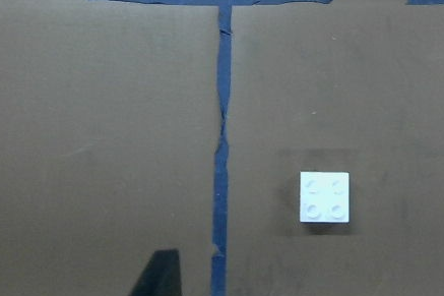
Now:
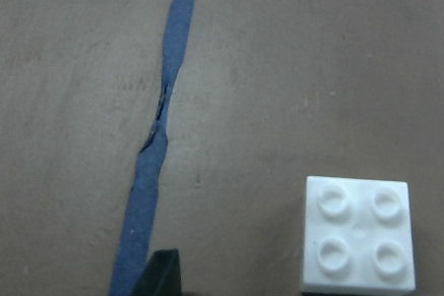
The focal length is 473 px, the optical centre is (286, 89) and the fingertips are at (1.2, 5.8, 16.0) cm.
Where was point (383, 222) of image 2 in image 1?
[335, 193]
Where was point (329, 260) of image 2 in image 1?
[311, 213]
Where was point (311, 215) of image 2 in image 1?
[303, 191]
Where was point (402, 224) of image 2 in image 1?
[344, 193]
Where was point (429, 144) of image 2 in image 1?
[365, 141]
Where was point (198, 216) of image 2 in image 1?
[249, 185]
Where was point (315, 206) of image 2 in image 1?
[304, 187]
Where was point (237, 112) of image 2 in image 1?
[263, 127]
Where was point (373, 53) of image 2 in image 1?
[338, 84]
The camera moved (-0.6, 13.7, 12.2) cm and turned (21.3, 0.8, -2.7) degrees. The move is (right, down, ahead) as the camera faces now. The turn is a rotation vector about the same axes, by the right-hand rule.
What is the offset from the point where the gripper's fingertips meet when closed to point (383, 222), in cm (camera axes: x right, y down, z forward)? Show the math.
Match in image 1: (335, 193)
Lens distortion: small
With the camera's turn undone = (335, 193) rotated by (-21.3, -0.8, 2.7) degrees = (326, 407)
Parallax in y = 407 - 222 = 185 px
Pixels from centre = 407 - 89 = 318 px
Depth = (focal length × move down - pixels from centre × move ahead) / parallax = (473 × 13.7 - 318 × 12.2) / 185 = (6480.1 - 3879.6) / 185 = 2600.5 / 185 = 14.1 cm
Right of the camera = (x - centre x) × depth / focal length = (383 - 286) × 14.1 / 473 = 2.9 cm
Down from the camera = (y - centre y) × depth / focal length = (222 - 89) × 14.1 / 473 = 4.0 cm
From the fingertips = (right, down, depth) - fingertips = (2.9, 4.0, 14.1) - (1.2, 5.8, 16.0) = (1.7, -1.8, -1.9) cm
Between the fingers? no
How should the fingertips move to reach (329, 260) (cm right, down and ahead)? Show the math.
Match in image 1: (311, 213)
Lens distortion: small
With the camera's turn undone = (311, 213) rotated by (-21.3, -0.8, 2.7) degrees = (297, 433)
Parallax in y = 433 - 260 = 173 px
Pixels from centre = 433 - 89 = 344 px
Depth = (focal length × move down - pixels from centre × move ahead) / parallax = (473 × 13.7 - 344 × 12.2) / 173 = (6480.1 - 4196.8) / 173 = 2283.3 / 173 = 13.2 cm
Right of the camera = (x - centre x) × depth / focal length = (329 - 286) × 13.2 / 473 = 1.2 cm
Down from the camera = (y - centre y) × depth / focal length = (260 - 89) × 13.2 / 473 = 4.8 cm
From the fingertips = (right, down, depth) - fingertips = (1.2, 4.8, 13.2) - (1.2, 5.8, 16.0) = (0.0, -1.0, -2.8) cm
Between the fingers? maybe
